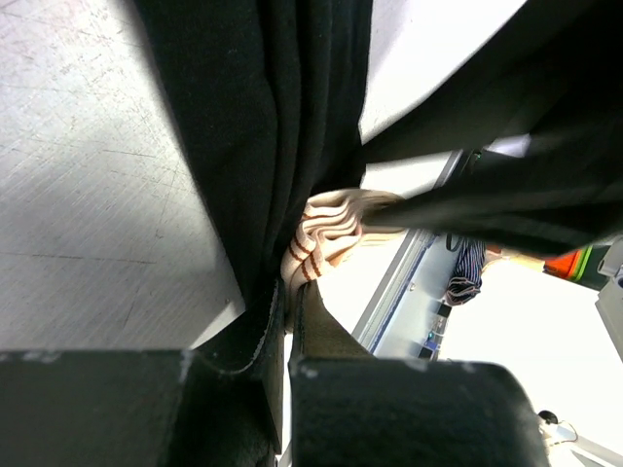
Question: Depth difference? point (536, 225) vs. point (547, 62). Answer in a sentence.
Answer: It's 2.4 centimetres deeper.

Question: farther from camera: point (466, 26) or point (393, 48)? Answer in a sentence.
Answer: I'd go with point (466, 26).

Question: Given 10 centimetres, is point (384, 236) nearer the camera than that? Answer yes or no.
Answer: No

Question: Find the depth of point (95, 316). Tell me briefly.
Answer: About 9.7 centimetres from the camera.

